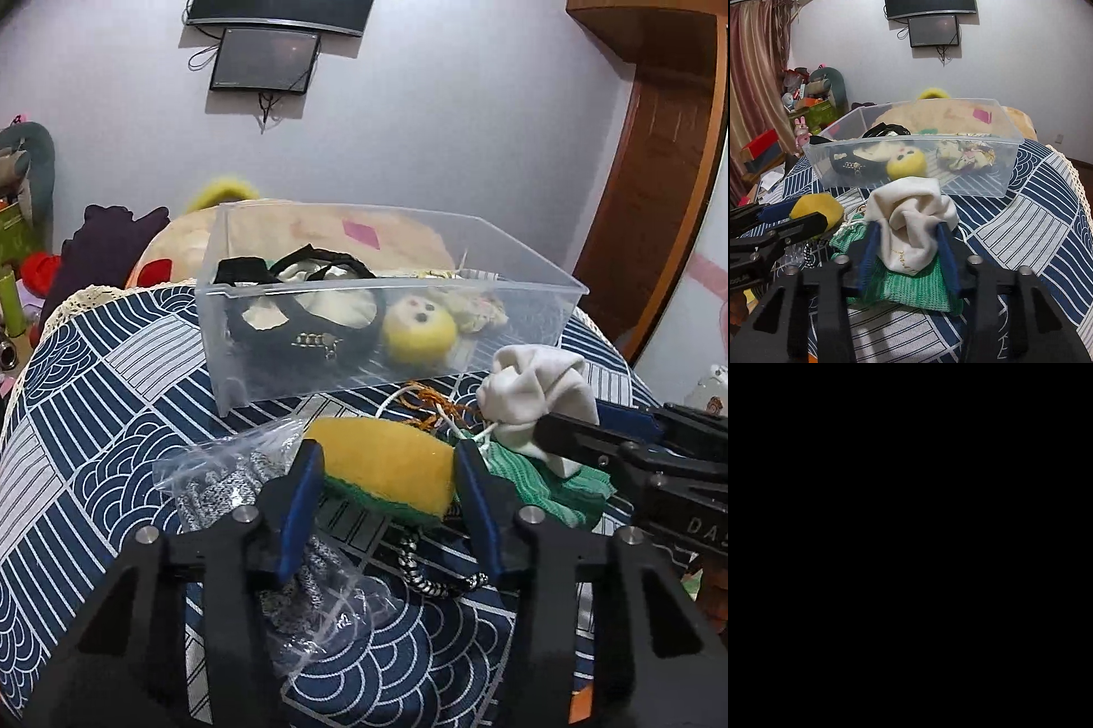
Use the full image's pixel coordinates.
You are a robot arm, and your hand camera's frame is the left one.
Operator: How far is pixel (474,642) from where the picture was taken in mm?
Robot: 101 millimetres
Operator: If I'm looking through this camera, how far away is pixel (319,479) in mm?
Robot: 107 millimetres
Operator: Estimate the extra distance from the camera to pixel (430,80) compared with pixel (116,401). Use mm.
Robot: 974 millimetres
Operator: distance camera pixel (593,255)
Use mm.
Robot: 1831 millimetres
Operator: Depth estimate for pixel (604,547), please. Use mm.
Robot: 60 millimetres
Operator: Give the depth of pixel (167,227) relative to the camera. Use mm.
Robot: 595 millimetres
Operator: how far apart pixel (604,547) and pixel (167,227)
Use mm.
Robot: 784 millimetres
